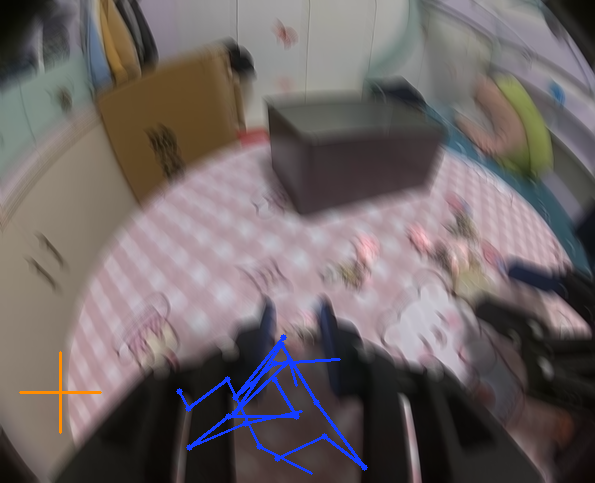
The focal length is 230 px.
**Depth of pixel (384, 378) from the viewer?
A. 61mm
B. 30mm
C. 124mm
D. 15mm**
A.

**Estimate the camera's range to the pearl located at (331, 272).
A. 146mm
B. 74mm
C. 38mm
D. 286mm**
A.

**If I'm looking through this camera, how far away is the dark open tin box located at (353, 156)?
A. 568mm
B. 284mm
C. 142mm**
C.

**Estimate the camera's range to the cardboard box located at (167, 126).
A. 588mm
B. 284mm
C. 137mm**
A.

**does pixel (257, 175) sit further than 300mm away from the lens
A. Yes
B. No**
B.

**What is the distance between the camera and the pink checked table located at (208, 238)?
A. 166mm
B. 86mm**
A.

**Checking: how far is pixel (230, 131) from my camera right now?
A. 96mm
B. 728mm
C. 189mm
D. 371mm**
B.

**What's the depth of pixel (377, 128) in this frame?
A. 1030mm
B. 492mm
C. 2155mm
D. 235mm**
D.

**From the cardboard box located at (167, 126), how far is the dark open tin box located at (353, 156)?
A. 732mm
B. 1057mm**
A.

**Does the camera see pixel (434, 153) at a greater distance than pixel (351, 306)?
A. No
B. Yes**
B.

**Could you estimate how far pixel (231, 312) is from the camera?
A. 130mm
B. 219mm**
A.

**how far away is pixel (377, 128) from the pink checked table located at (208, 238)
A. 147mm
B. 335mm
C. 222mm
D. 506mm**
C.

